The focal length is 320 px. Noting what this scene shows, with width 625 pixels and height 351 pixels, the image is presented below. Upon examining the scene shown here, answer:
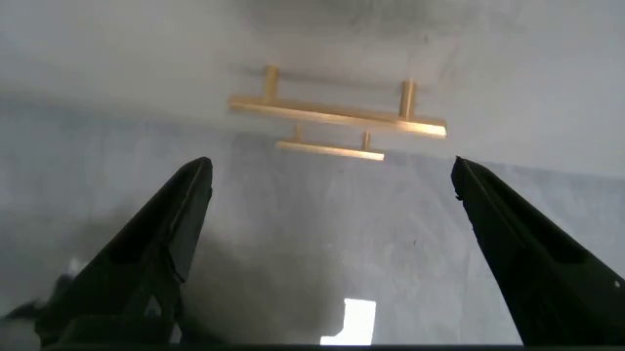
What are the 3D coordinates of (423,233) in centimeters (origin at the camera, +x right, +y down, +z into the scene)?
(21.9, 11.4, 61.7)

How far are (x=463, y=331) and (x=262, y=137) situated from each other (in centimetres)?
54.0

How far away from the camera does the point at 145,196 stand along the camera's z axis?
0.676 m

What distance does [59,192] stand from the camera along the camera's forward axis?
0.685 m

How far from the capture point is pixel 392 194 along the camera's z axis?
0.626 metres

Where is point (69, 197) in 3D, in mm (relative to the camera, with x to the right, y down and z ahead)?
(-522, 48, 683)

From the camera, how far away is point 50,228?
0.681 meters

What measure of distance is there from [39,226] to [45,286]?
12.8 cm

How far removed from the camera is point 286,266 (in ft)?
2.089

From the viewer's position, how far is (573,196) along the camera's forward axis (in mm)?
607

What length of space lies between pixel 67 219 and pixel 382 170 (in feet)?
2.217

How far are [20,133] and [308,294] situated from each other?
71.3 cm

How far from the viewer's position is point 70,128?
2.240 ft

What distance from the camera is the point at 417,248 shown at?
616 mm

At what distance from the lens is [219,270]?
2.127 feet

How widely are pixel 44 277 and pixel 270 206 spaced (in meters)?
0.514

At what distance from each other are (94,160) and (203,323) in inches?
16.48

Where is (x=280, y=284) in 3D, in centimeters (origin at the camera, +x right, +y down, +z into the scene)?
(-6.0, 21.9, 63.7)
